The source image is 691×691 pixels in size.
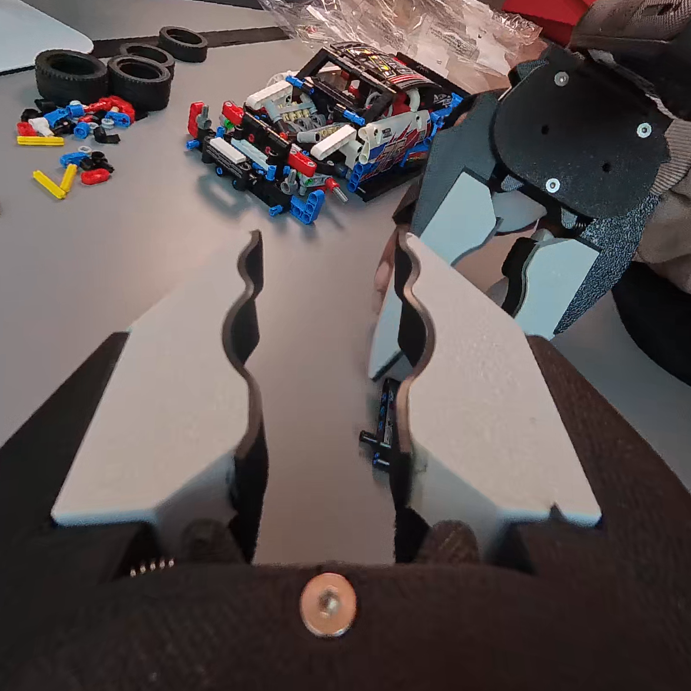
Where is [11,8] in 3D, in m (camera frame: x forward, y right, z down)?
(0.341, -0.273, -0.274)

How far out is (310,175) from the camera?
0.982 feet

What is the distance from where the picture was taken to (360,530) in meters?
0.19

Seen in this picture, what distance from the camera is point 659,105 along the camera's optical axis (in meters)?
0.19

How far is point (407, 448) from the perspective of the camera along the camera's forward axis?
3.10 inches

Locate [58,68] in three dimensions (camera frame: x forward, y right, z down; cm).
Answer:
(29.3, -19.8, -19.0)

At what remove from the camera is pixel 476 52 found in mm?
501

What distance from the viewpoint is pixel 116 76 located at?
0.977 ft

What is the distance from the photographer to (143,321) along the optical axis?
95 mm

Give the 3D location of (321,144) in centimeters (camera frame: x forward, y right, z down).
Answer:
(30.0, -1.7, -13.6)

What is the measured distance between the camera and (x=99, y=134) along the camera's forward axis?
27.5 centimetres

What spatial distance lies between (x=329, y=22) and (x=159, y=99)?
30.5cm

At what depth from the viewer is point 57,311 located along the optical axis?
0.20 metres

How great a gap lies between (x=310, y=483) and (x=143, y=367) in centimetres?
12.4

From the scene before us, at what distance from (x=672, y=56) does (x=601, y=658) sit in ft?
0.45
